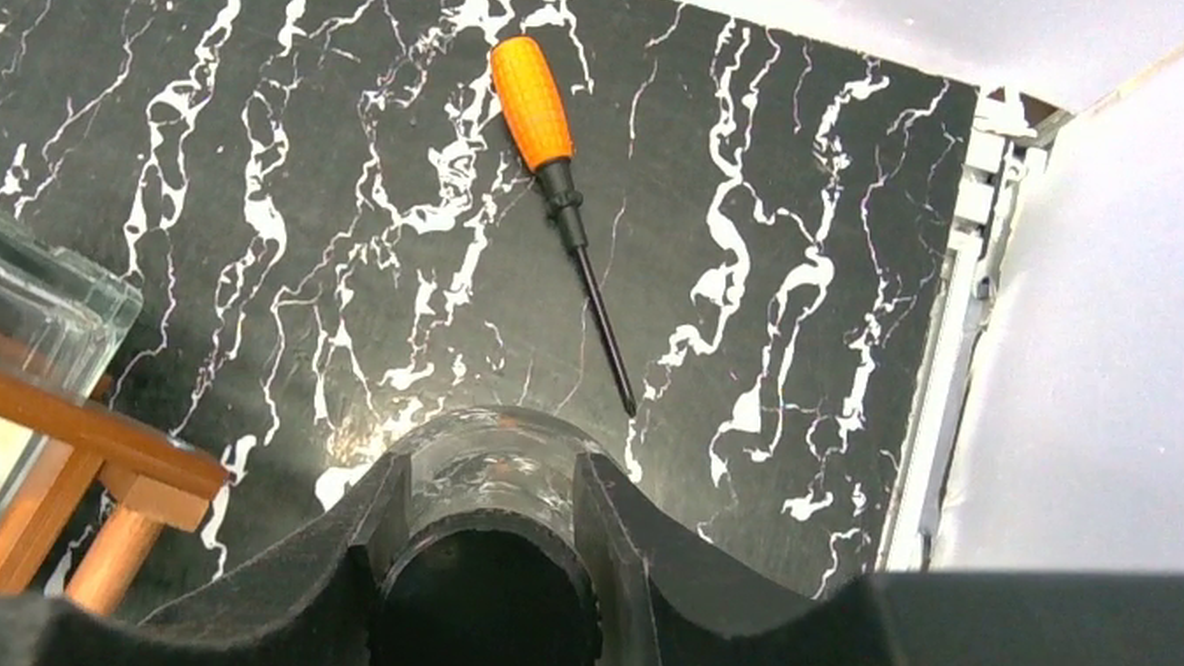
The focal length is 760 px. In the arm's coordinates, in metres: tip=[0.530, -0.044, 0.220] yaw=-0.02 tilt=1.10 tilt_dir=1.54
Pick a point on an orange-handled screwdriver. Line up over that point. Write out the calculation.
Orange-handled screwdriver: pixel (517, 60)
Spot straight below the gripper: (493, 510)
Error right in the picture: about 0.013 m
Error up in the picture: about 0.205 m
Picture right, in the arm's axes = (cos(yaw), sin(yaw)) = (cos(-0.02), sin(-0.02)) = (1.000, -0.020)
Picture up, in the arm's axes = (-sin(yaw), cos(yaw)) = (0.020, 1.000)
Move = error right * picture right + error up * picture up = 0.013 * (1.000, -0.020) + 0.205 * (0.020, 1.000) = (0.017, 0.205) m
Goal = tip + move = (0.530, -0.044) + (0.017, 0.205) = (0.547, 0.161) m
Length of the move = sqrt(0.017^2 + 0.205^2) = 0.206 m
Lined up to begin with (within 0.02 m)? 0.206 >= 0.02, so no
